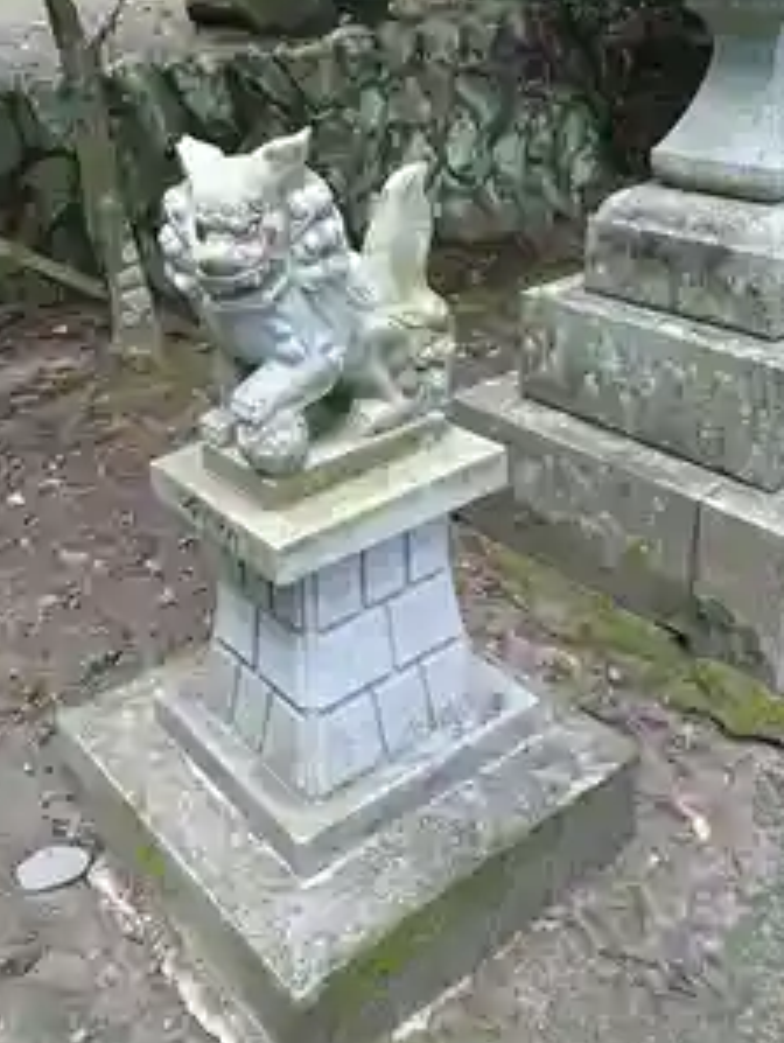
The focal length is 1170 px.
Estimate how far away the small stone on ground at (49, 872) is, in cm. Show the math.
Endpoints: (16, 880), (90, 854)
True span ≈ 14.9 cm
Apparent span = √((90 − 16)² + (880 − 854)²) = 78 px
Distance = focal length × true span / apparent span = 1170 × 14.9 / 78 = 223.5 cm
